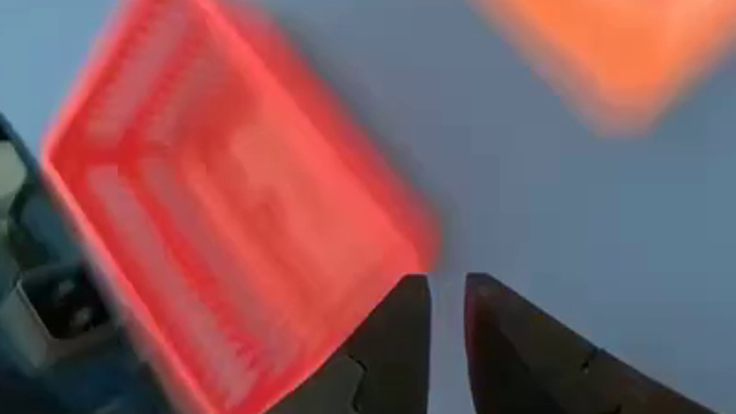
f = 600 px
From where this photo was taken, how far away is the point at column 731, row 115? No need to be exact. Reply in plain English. The point at column 731, row 115 is at a depth of 7 in.
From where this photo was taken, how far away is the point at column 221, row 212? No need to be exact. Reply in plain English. The point at column 221, row 212 is at a depth of 11 in.
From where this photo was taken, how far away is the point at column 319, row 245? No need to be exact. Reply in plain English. The point at column 319, row 245 is at a depth of 10 in.
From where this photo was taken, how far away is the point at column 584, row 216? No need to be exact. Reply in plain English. The point at column 584, row 216 is at a depth of 8 in.
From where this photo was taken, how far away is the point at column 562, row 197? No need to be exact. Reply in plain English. The point at column 562, row 197 is at a depth of 8 in.
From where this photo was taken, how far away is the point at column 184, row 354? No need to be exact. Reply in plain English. The point at column 184, row 354 is at a depth of 10 in.
